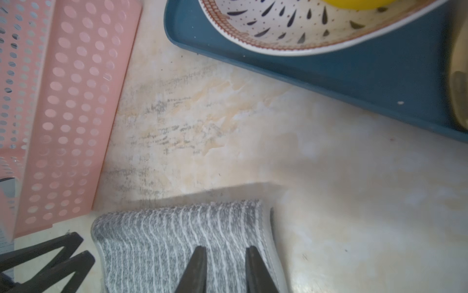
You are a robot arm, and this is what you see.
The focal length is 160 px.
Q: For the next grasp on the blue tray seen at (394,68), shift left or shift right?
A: I'd say right.
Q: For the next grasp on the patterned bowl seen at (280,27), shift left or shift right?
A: I'd say right.
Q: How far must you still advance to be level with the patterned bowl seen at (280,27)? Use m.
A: 0.098m more.
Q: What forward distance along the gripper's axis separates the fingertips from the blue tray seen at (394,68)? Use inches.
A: About 2.4in, forward only.
